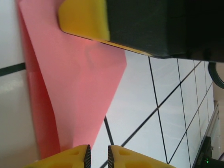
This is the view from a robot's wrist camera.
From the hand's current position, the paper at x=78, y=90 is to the left.
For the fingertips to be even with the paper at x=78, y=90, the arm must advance 0.04 meters.
